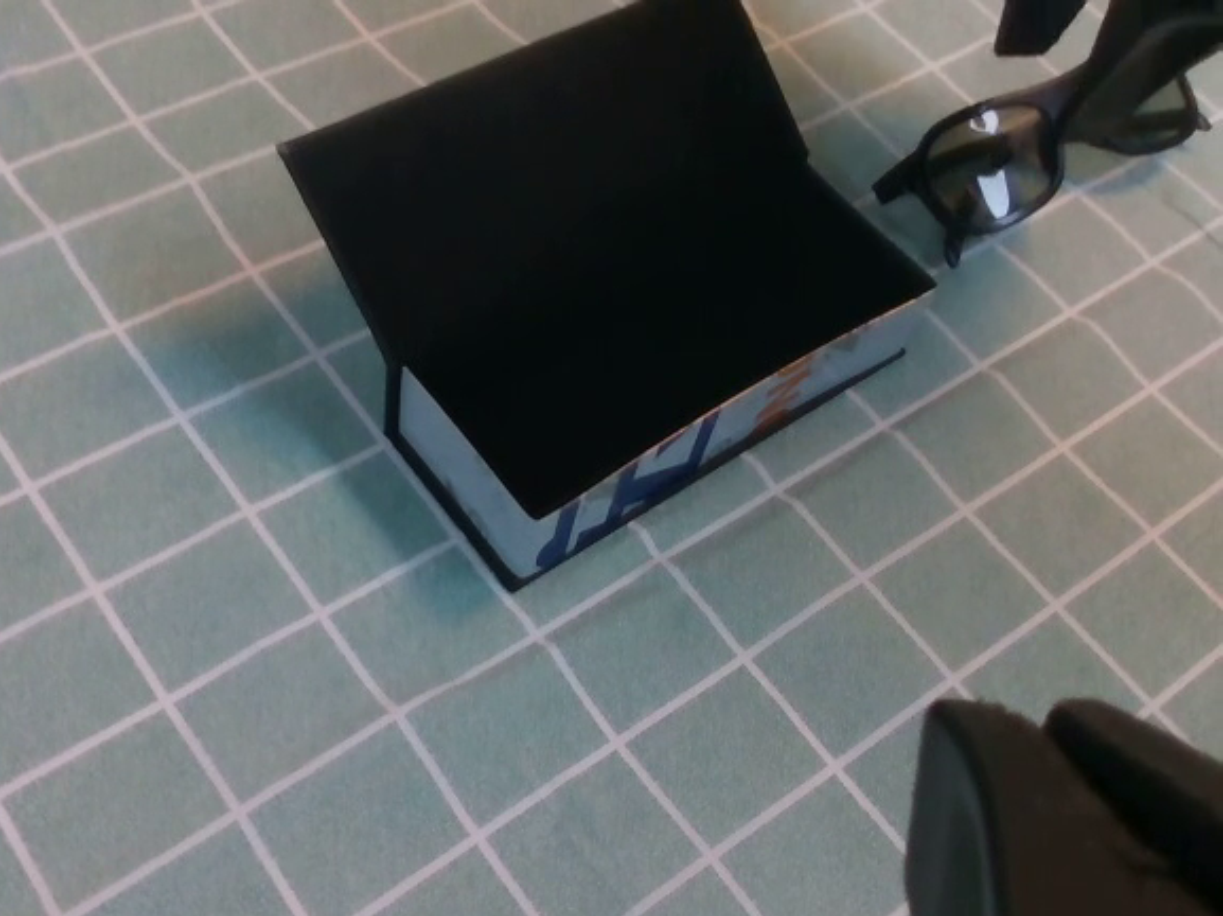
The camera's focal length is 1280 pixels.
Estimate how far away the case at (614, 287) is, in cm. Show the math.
True size ≈ 13.0 cm
Endpoints: (480, 67), (722, 463)
Apparent size = sqrt((722 - 480)^2 + (463 - 67)^2) = 464 px
Depth = focal length * true size / apparent size = 1280 * 13.0 / 464 = 35.9 cm
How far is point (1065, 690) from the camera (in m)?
0.358
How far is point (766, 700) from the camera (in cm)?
34.6
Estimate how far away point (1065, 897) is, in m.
0.075
